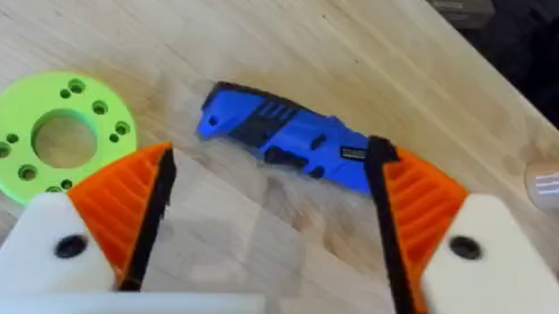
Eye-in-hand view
Work out how far the screwdriver at (288, 143) is from the camera's viewpoint. Report lengths in centimeters. Digits only. 30.4
What's the depth of the spot at (318, 131) in this frame? Report lengths in centimeters. Digits only. 30.9
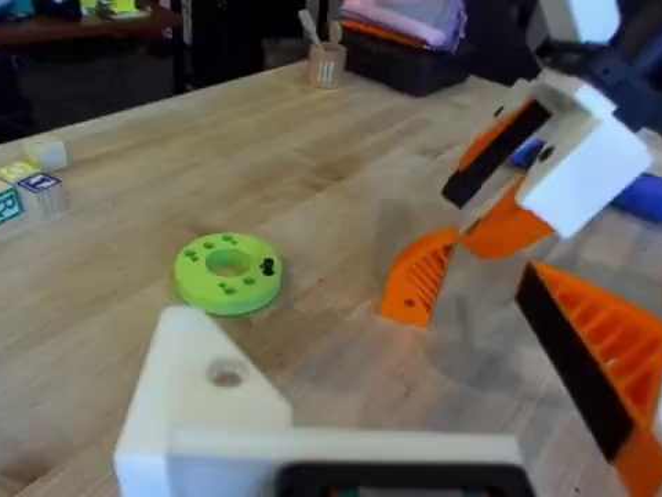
Work out how far the bare white holder at (210, 401) is from the camera's viewpoint. Report lengths in centimeters. Digits only. 10.0
What's the depth of the disc at (228, 269) in this frame? Report lengths in centimeters. Digits only. 42.1
